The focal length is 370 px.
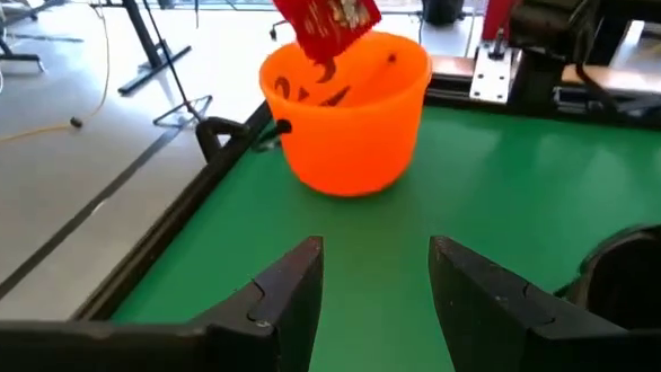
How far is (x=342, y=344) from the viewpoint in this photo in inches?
11.68

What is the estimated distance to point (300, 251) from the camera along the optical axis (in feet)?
0.307

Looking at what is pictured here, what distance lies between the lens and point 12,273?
4.728 ft

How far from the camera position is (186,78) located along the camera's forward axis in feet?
8.351

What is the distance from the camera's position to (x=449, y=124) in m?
0.502

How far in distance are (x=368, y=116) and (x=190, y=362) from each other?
0.290 m

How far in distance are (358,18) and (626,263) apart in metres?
0.254

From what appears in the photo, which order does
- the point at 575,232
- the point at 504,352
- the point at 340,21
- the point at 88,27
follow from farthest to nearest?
the point at 88,27, the point at 575,232, the point at 340,21, the point at 504,352

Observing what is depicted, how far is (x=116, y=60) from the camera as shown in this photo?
2.872 m

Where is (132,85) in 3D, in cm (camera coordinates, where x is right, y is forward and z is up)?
(-137.2, 252.2, 69.9)

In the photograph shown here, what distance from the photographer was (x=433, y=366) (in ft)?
0.911

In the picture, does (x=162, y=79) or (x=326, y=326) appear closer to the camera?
(x=326, y=326)

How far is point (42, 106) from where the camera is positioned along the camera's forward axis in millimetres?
2423

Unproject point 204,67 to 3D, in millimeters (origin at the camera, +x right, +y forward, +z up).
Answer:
(-910, 2642, 859)

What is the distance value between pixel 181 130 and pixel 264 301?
222.4cm

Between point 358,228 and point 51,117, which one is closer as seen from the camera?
point 358,228

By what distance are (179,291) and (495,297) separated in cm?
33.9

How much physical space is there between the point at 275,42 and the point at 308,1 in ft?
9.101

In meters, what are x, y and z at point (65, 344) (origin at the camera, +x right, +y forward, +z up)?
(-0.026, 0.036, -0.016)

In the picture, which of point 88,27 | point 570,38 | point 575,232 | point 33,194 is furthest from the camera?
point 88,27

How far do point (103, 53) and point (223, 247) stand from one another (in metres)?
3.349

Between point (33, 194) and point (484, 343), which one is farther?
point (33, 194)

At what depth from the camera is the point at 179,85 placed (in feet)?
7.501
